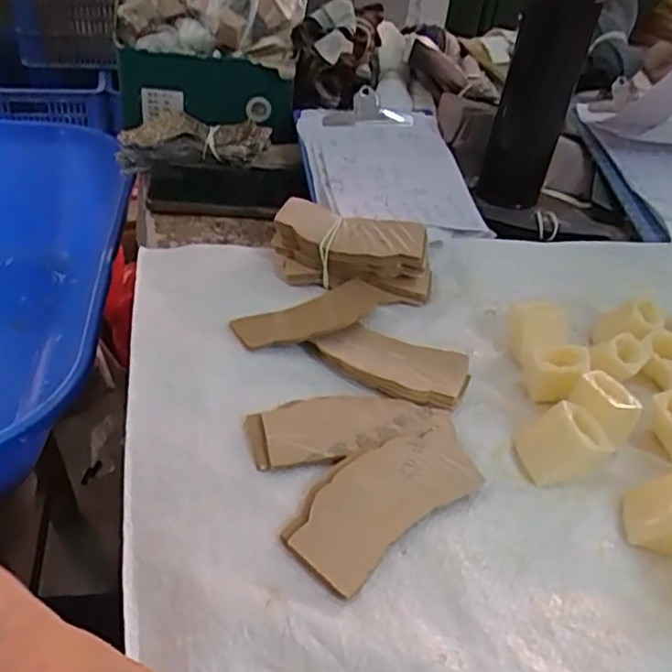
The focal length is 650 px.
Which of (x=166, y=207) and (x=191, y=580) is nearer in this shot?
(x=191, y=580)

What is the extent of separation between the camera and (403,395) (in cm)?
40.6

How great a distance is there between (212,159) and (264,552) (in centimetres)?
43.8

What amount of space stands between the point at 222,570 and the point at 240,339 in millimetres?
170

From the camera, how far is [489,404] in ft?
1.371

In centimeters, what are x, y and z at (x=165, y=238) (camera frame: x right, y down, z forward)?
(-13.9, -7.9, 52.6)

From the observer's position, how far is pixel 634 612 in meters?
0.314

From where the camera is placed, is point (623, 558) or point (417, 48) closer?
point (623, 558)

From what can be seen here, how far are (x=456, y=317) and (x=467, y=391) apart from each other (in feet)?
0.259

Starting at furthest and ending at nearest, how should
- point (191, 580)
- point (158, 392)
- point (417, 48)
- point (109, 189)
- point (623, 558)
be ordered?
point (109, 189), point (417, 48), point (158, 392), point (623, 558), point (191, 580)

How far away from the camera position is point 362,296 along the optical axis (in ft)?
1.575

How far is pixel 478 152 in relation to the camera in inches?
26.86

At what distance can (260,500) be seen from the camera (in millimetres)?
338

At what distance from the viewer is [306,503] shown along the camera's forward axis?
1.102 ft

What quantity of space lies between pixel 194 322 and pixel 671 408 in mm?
310

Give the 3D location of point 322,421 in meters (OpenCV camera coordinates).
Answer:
(-0.008, 0.050, 0.379)

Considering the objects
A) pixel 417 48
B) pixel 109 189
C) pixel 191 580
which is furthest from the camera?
pixel 109 189

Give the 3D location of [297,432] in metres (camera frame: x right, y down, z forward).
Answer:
(-0.022, 0.055, 0.366)

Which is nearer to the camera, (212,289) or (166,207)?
(212,289)

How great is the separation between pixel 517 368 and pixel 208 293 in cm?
22.9

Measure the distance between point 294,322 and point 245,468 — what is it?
128 millimetres

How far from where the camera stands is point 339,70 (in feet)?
2.171

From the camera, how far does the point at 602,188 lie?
2.298 ft
